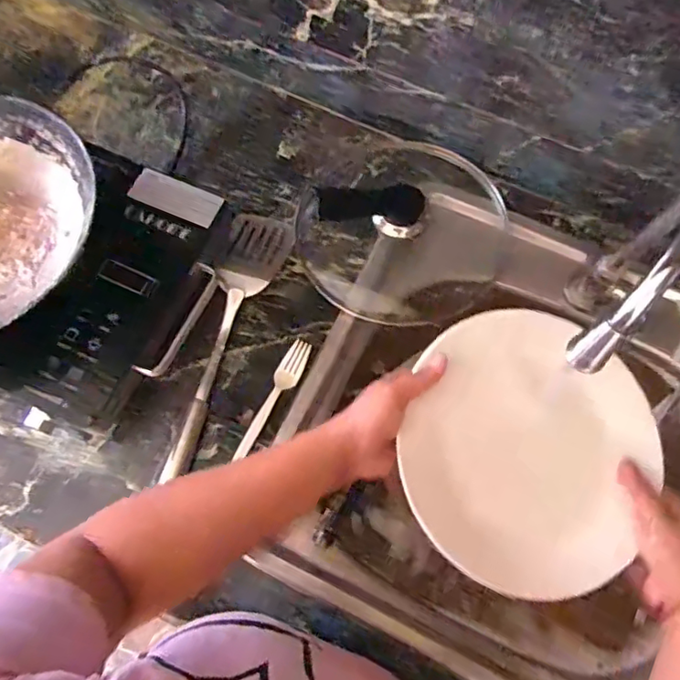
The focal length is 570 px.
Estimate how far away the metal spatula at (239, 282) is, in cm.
61.2
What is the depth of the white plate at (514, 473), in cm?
53.3
